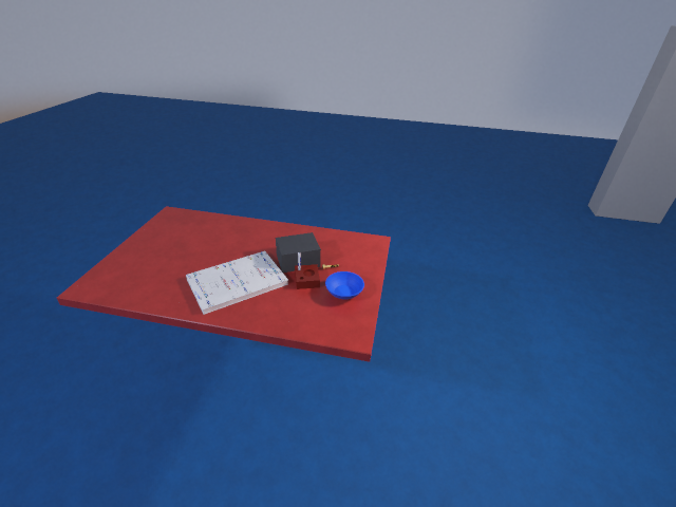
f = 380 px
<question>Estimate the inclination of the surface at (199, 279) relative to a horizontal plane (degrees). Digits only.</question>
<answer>0</answer>
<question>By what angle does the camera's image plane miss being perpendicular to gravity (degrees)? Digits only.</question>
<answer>55</answer>
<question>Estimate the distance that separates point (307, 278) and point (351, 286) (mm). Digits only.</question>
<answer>126</answer>
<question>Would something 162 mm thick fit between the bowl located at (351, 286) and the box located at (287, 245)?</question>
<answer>No.</answer>
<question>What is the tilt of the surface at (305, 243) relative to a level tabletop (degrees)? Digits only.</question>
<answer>0</answer>
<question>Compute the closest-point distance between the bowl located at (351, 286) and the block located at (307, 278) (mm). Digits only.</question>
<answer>20</answer>
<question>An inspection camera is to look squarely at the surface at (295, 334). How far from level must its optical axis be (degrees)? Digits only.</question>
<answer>89</answer>
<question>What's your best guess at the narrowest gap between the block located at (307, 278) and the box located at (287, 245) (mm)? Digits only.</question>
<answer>10</answer>
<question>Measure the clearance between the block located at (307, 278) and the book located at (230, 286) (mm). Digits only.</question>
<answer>22</answer>
